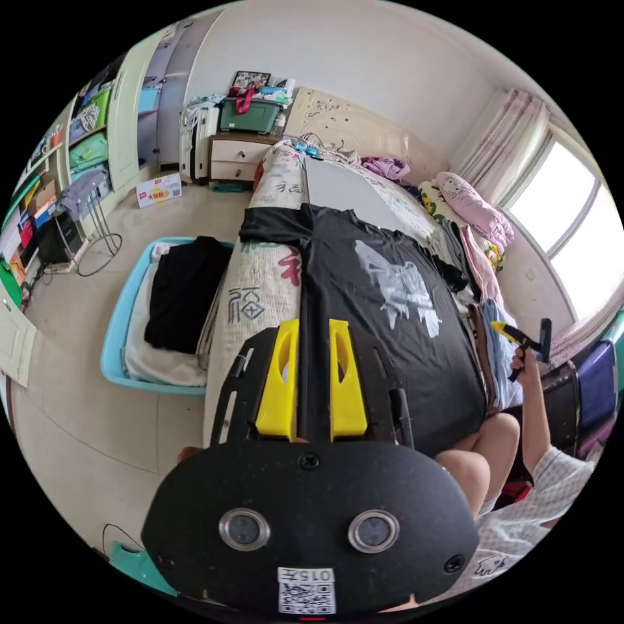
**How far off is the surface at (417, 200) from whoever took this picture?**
Estimated at 58.7 inches.

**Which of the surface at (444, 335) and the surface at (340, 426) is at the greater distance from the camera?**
That's the surface at (444, 335).

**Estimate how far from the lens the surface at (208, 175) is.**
47.8 inches from the camera.

